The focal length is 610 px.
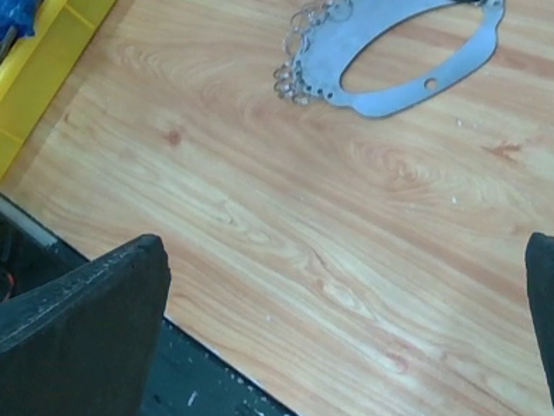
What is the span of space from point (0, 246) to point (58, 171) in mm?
78

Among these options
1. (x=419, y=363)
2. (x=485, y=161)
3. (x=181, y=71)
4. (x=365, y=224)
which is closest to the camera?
(x=419, y=363)

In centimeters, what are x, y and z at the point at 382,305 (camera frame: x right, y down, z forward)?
(6.5, 5.9, 36.9)

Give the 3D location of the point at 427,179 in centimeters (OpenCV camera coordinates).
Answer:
(9.8, -1.8, 38.2)

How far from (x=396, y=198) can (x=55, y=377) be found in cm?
31.2

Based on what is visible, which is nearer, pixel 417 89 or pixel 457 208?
pixel 457 208

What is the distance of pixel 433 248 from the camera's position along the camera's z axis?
1.199 ft

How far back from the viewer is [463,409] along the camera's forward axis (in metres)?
0.33

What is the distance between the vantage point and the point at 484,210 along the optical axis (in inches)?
14.09

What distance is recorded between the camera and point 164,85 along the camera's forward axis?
20.71 inches

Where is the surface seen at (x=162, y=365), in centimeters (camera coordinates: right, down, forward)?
(-7.5, 10.6, 42.5)

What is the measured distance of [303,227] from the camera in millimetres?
413

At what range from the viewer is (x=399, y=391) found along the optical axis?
34.6 centimetres

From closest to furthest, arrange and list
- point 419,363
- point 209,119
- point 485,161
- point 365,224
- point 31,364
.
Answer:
1. point 31,364
2. point 419,363
3. point 485,161
4. point 365,224
5. point 209,119

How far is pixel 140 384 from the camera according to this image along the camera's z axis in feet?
0.44

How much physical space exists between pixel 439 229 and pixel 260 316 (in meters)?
0.13

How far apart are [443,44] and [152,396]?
1.022 feet

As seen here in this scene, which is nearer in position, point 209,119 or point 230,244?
point 230,244

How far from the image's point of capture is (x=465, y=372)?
0.33 meters

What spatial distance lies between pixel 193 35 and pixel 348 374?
321 mm

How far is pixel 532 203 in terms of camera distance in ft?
1.13

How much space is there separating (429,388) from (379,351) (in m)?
0.04

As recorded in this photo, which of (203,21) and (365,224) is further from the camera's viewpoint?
(203,21)
